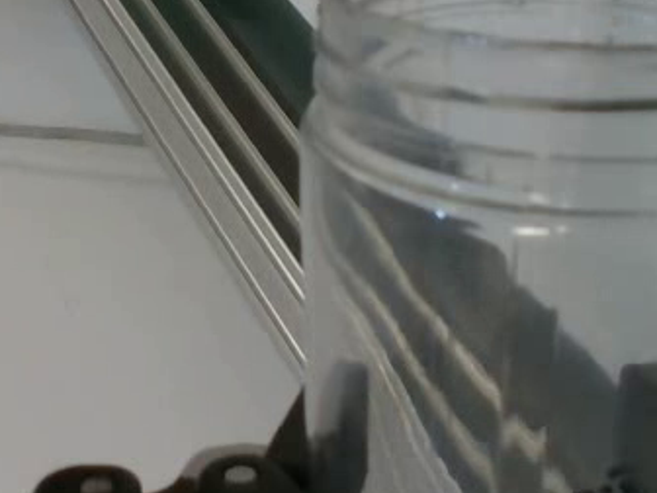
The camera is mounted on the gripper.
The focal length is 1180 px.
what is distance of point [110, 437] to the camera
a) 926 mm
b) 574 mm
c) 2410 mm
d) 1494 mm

b

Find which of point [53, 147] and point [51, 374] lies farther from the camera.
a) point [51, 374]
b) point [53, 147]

b

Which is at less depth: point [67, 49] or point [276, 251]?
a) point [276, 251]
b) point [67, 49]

a

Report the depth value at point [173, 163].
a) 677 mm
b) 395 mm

a

